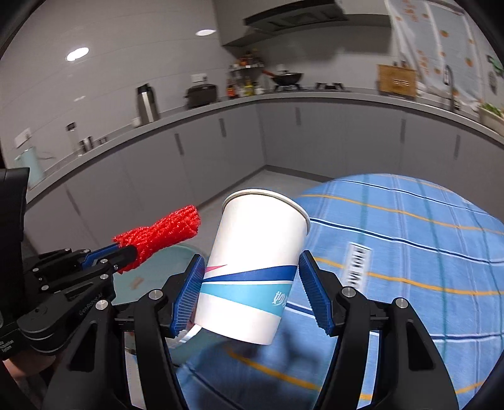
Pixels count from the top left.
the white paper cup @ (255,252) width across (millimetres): 49
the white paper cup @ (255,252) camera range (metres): 0.10
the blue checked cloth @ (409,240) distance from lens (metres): 0.24
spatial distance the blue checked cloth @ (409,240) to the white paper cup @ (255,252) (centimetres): 30
